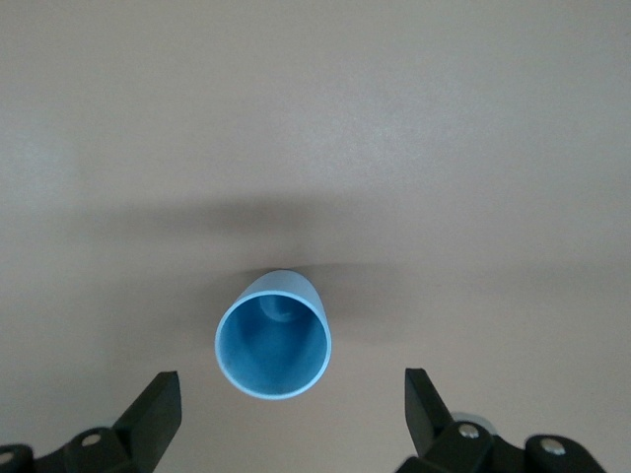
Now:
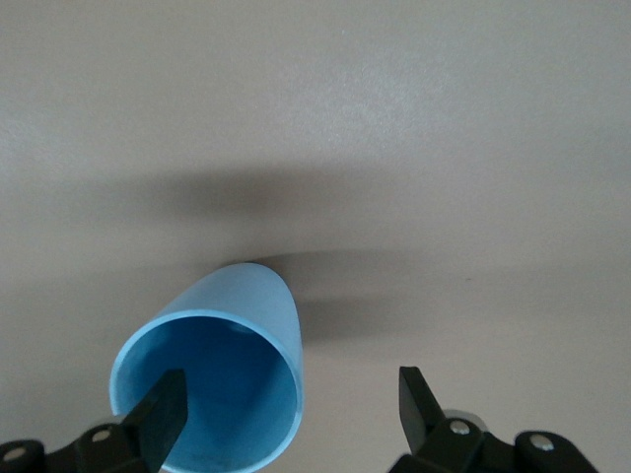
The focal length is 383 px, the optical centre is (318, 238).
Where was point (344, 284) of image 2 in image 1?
[352, 287]
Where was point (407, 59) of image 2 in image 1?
[399, 135]
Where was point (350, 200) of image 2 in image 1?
[358, 228]
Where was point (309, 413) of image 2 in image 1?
[322, 385]
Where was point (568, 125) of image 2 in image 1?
[506, 182]
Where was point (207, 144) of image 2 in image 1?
[261, 186]
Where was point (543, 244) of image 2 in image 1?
[492, 263]
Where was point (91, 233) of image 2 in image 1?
[173, 245]
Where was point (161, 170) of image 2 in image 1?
[227, 203]
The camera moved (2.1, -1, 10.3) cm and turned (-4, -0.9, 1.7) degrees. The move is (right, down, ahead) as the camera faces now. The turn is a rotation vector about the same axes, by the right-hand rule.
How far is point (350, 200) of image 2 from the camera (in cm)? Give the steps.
Match in image 1: (358, 228)
Lens distortion: small
Corrected for the turn = (358, 228) rotated by (4, 0.9, -1.7) degrees = (364, 200)
Disparity in x = 364 - 350 = 14 px
Pixels from centre = 364 - 318 = 46 px
Depth = (focal length * move right - pixels from centre * move ahead) / disparity = (383 * 2.1 - 46 * 10.3) / 14 = (804.3 - 473.8) / 14 = 330.5 / 14 = 23.6 cm
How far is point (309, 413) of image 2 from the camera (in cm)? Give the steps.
Match in image 1: (322, 385)
Lens distortion: small
Corrected for the turn = (322, 385) rotated by (4, 0.9, -1.7) degrees = (332, 355)
Disparity in y = 355 - 413 = -58 px
Pixels from centre = 355 - 238 = 117 px
Depth = (focal length * move down - pixels from centre * move ahead) / disparity = (383 * (-1) - 117 * 10.3) / (-58) = (-383 - 1205.1) / (-58) = -1588.1 / (-58) = 27.4 cm
